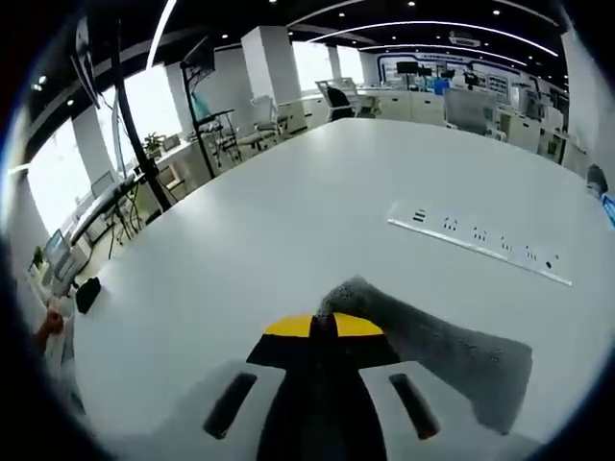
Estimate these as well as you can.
(1) Based on this photo, what's the distance between the surface at [325, 74] and the surface at [474, 190]?
Solution: Approx. 233.9 in
(2) Does the surface at [322, 72] appear deeper in the image than the surface at [162, 123]? True or false?
Solution: True
(3) Which has the larger depth value, the surface at [474, 190] or the surface at [279, 328]?
Solution: The surface at [474, 190]
(4) How far from the camera would you say the surface at [325, 74] is?
Solution: Approx. 179.2 in
(5) For this image, determine the depth of the surface at [421, 179].
Solution: Approx. 12.1 in
(6) Estimate depth: the surface at [394, 240].
Solution: Approx. 8.4 in
(7) Roughly how far is the surface at [322, 72] from the surface at [421, 179] in the actual scene?
Solution: Approx. 229.6 in
(8) Estimate the distance that separates the surface at [394, 240] and the surface at [162, 123].
Solution: Approx. 188.2 in
